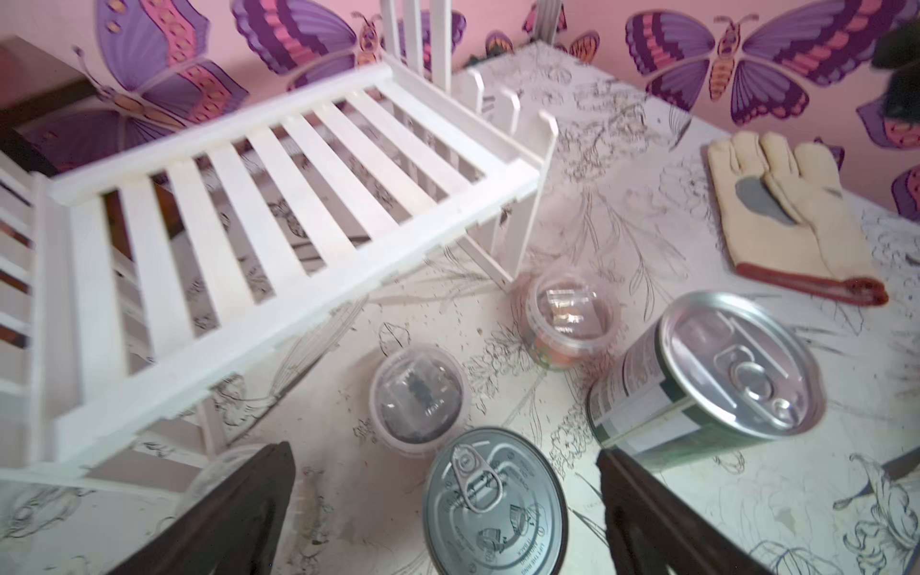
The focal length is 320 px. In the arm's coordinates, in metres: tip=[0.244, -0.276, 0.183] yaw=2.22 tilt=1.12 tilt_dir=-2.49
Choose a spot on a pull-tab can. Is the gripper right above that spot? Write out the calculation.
Pull-tab can: pixel (493, 503)
Where the gripper would land: (448, 498)
Offset right in the picture ≈ 0.023 m
Offset up in the picture ≈ -0.003 m
Picture right, in the arm's axes = (cos(yaw), sin(yaw)) = (cos(2.22), sin(2.22)) = (-0.605, 0.797)
Picture up, in the arm's axes = (-sin(yaw), cos(yaw)) = (-0.797, -0.605)
Move = offset right × picture right + offset up × picture up = 0.023 × (-0.605, 0.797) + (-0.003) × (-0.797, -0.605) = (-0.012, 0.020) m
Goal = tip + move = (0.244, -0.276) + (-0.012, 0.020) = (0.232, -0.256) m
Length of the move = √((-0.012)² + 0.020²) = 0.023 m
Lined up (within 0.02 m)? 0.023 ≥ 0.02, so no
